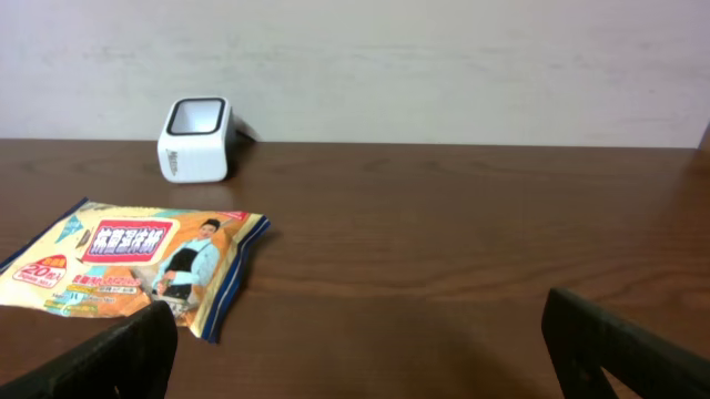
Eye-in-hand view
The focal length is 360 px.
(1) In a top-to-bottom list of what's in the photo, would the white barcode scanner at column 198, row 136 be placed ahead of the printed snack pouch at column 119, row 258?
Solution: yes
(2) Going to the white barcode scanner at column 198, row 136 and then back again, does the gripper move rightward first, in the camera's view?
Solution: no
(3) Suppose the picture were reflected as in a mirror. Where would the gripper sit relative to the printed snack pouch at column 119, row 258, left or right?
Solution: left
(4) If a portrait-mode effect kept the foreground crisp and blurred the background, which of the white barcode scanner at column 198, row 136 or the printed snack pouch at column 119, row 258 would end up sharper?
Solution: the printed snack pouch
